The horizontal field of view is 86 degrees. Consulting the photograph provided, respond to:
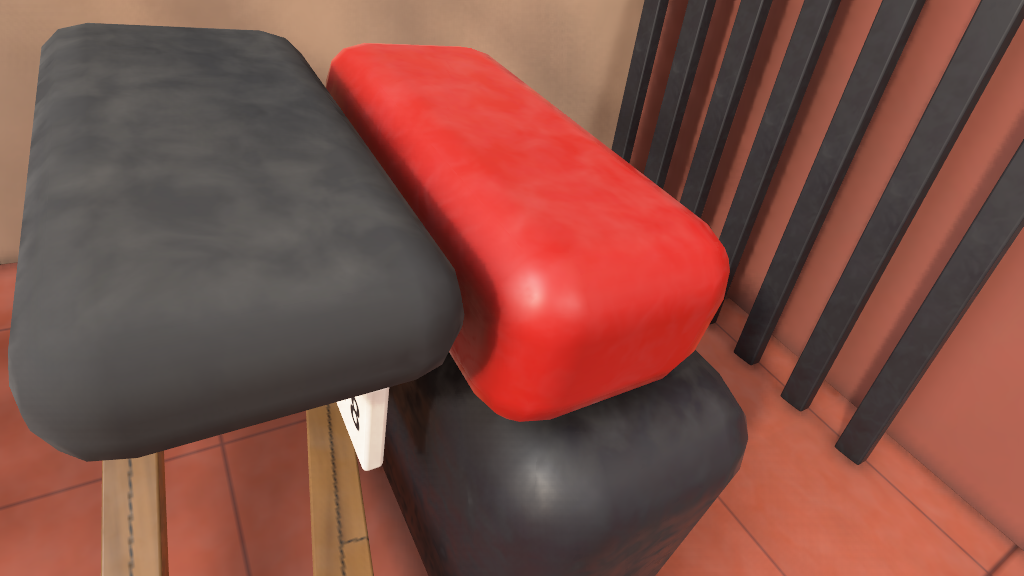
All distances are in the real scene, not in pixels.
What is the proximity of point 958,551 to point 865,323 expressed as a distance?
41.0 centimetres

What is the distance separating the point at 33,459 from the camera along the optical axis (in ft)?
2.429

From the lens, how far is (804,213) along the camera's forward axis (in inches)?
39.76

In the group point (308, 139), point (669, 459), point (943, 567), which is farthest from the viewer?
point (943, 567)

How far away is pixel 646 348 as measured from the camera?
16.14 inches

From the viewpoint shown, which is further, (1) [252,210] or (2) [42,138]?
(2) [42,138]

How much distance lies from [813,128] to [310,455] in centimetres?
109.6

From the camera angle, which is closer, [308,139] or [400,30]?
[308,139]

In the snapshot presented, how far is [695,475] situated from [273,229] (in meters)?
0.397

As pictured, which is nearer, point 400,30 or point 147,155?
point 147,155

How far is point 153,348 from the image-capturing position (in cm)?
23.7

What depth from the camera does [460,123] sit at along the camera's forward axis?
48.1cm

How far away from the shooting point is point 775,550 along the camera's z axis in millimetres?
850

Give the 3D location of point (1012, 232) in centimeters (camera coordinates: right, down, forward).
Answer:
(69.3, -7.7, 76.3)

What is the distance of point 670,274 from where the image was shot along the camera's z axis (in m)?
0.390

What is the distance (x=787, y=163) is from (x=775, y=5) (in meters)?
0.321

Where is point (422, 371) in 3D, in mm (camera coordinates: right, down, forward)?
(-53, 49, 324)

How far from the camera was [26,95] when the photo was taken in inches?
33.87

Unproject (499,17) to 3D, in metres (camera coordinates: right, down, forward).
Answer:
(-0.026, -0.573, 1.167)

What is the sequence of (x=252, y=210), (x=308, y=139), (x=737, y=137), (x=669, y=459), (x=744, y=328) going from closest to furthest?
(x=252, y=210) → (x=308, y=139) → (x=669, y=459) → (x=744, y=328) → (x=737, y=137)

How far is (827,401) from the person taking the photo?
3.736 ft

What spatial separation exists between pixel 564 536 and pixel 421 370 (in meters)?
0.207

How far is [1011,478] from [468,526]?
99.4cm
